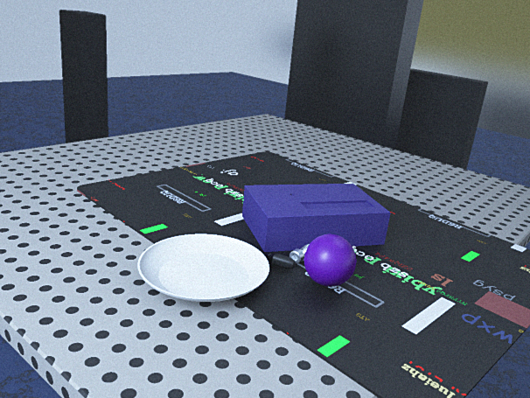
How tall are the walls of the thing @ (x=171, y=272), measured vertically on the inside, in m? 0.014
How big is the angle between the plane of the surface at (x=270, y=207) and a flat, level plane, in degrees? 0
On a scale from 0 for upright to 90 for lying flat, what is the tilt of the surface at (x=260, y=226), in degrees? 0
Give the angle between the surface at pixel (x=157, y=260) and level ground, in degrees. 29
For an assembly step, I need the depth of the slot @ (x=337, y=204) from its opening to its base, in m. 0.003
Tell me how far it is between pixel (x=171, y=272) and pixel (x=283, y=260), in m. 0.126
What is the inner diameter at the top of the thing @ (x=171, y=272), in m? 0.135
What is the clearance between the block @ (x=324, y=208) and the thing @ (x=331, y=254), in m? 0.050
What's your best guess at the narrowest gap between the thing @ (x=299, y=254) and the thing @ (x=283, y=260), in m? 0.007
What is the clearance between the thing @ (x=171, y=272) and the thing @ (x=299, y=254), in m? 0.038
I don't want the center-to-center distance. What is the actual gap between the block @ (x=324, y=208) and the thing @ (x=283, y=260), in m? 0.017
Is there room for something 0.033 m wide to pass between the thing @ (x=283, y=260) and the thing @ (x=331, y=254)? no
